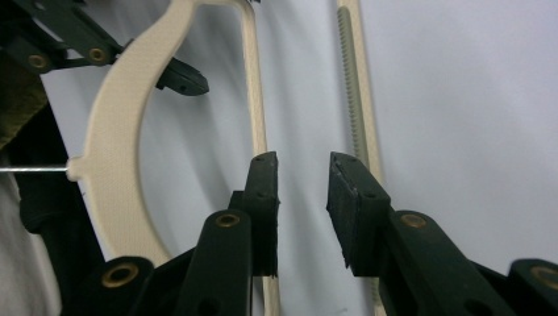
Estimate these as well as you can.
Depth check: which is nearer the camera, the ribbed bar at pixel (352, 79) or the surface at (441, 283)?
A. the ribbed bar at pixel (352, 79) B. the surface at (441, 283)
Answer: B
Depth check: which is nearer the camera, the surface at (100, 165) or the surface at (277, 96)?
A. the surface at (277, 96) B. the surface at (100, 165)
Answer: B
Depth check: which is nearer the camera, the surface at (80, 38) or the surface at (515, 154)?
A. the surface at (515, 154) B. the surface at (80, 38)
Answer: B
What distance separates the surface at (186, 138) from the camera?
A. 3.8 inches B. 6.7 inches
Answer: B
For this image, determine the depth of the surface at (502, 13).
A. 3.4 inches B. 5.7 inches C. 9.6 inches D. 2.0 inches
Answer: B
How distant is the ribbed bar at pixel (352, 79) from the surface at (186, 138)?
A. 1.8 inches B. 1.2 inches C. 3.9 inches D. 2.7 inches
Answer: C
